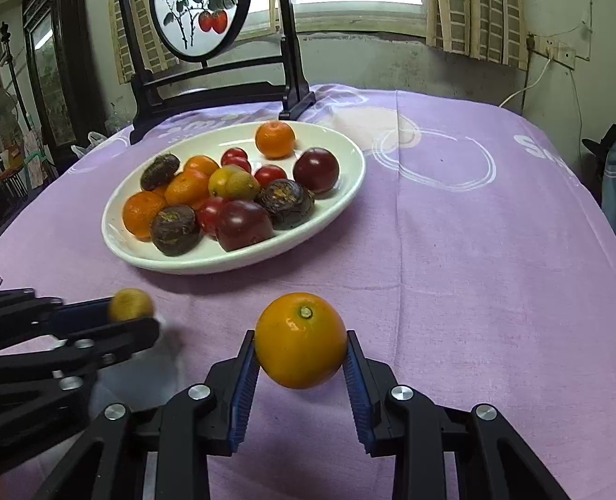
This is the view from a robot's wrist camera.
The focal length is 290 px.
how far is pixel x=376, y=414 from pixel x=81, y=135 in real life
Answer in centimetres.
roughly 177.5 centimetres
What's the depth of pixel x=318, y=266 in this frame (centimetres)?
roughly 20.3 centimetres
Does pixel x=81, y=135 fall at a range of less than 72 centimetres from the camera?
no
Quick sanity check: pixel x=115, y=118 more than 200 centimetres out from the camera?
no
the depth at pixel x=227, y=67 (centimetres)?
roughly 42.0 centimetres
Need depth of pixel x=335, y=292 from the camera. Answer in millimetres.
roughly 186 millimetres
